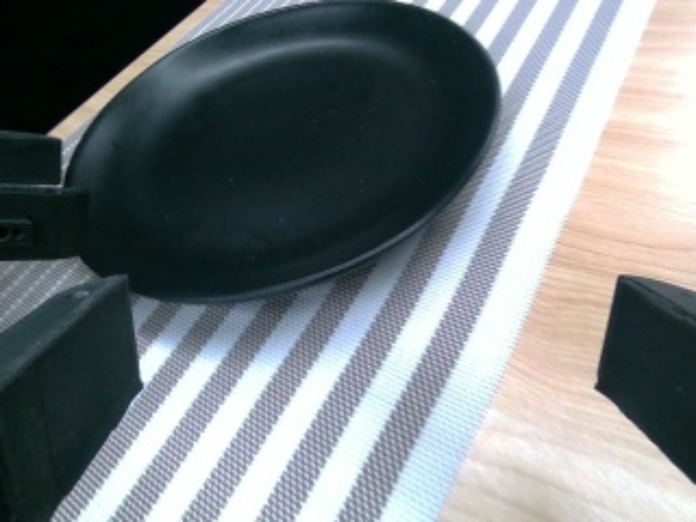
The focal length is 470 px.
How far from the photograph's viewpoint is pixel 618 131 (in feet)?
0.694

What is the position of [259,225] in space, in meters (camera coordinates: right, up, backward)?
(-0.040, 0.016, -0.212)

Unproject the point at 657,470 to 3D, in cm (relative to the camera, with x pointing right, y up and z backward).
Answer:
(8.6, -5.8, -13.4)

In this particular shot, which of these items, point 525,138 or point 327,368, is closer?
point 327,368

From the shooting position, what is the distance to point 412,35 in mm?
251

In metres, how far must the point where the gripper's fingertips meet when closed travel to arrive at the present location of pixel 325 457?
0.071

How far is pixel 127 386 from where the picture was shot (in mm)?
83

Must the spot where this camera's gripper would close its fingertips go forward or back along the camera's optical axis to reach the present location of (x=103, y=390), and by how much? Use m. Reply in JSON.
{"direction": "back", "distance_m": 0.038}

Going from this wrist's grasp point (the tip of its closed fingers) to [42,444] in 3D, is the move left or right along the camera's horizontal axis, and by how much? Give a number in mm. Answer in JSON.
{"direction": "left", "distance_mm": 44}

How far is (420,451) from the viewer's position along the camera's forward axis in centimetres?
14.8

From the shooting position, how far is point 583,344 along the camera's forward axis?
0.521 feet

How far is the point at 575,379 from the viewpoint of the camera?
15.3cm

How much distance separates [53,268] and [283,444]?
0.159 meters

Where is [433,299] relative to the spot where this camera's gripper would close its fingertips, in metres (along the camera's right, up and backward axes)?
(0.028, -0.008, -0.067)

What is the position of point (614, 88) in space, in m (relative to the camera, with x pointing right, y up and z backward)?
(0.126, 0.082, -0.229)

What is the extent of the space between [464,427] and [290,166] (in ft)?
0.474

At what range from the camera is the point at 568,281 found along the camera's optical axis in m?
0.174

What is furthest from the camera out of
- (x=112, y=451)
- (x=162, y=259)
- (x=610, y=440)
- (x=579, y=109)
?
(x=579, y=109)

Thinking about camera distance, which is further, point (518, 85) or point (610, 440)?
point (518, 85)

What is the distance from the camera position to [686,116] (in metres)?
0.209

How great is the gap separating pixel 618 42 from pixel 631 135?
72 millimetres

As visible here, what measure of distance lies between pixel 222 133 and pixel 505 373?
191mm

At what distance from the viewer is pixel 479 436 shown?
148 millimetres

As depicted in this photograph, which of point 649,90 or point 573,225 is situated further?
point 649,90

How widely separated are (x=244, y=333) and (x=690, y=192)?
181 mm

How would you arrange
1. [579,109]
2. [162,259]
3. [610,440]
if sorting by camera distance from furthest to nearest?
1. [579,109]
2. [162,259]
3. [610,440]
